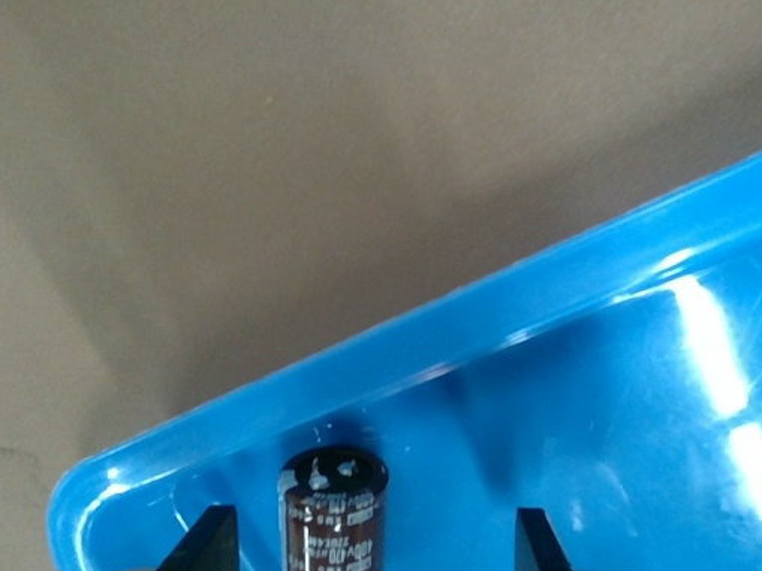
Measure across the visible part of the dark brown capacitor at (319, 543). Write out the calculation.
Real size ≈ 2.7 cm
Endpoints: (283, 543), (383, 543)
Apparent size = 383 - 283 = 100 px
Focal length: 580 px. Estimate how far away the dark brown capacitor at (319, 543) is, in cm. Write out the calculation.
Depth = focal length * real size / apparent size = 580 * 2.7 / 100 = 15.7 cm
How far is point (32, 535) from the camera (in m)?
0.217
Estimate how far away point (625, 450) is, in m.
0.156
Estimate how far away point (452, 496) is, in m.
0.172
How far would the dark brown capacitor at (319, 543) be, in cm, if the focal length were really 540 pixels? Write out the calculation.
Depth = focal length * real size / apparent size = 540 * 2.7 / 100 = 14.6 cm
